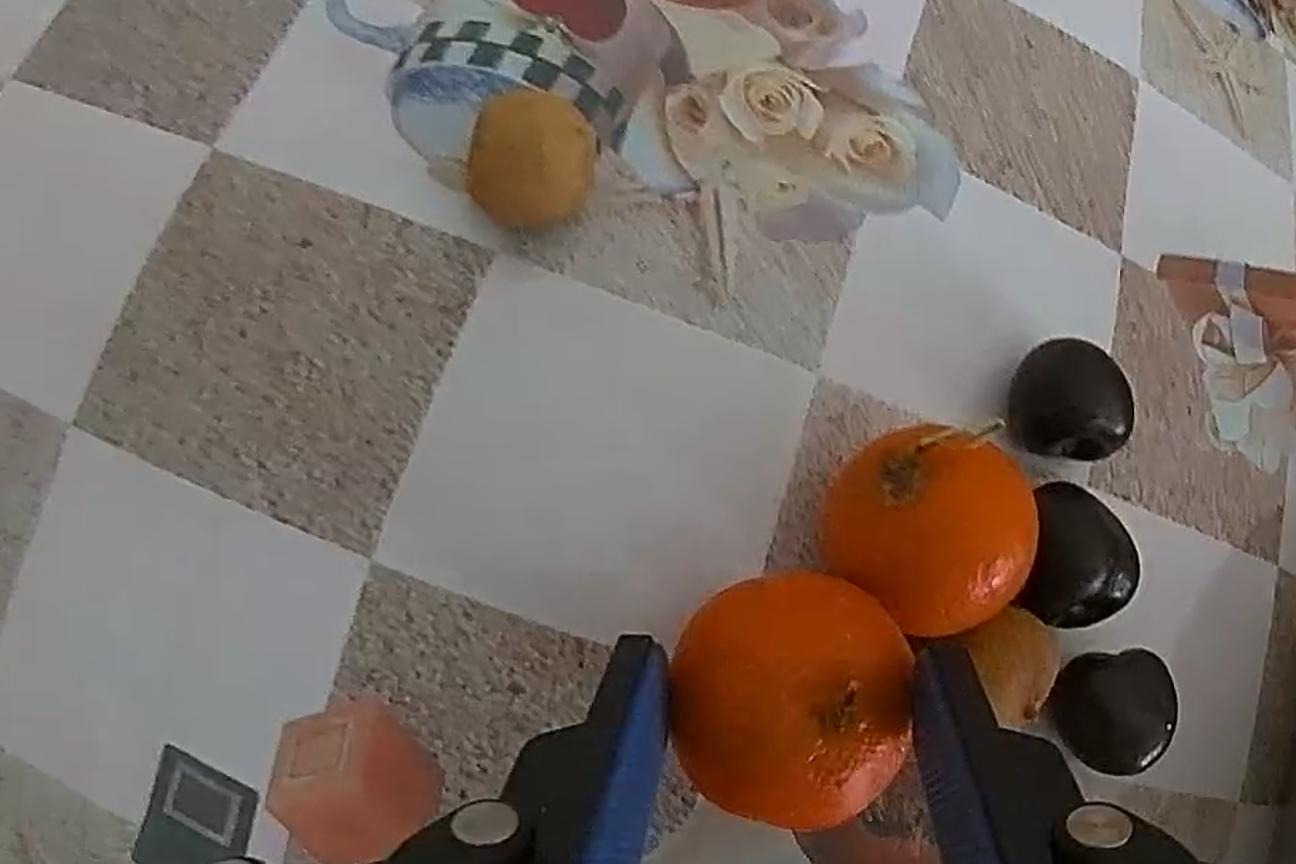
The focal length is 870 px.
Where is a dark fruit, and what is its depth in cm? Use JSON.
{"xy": [1068, 388], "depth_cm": 16.5}
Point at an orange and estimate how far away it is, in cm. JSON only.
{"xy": [792, 676], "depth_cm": 11.7}
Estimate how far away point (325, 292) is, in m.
0.142
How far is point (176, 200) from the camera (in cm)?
13.6
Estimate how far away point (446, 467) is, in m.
0.143
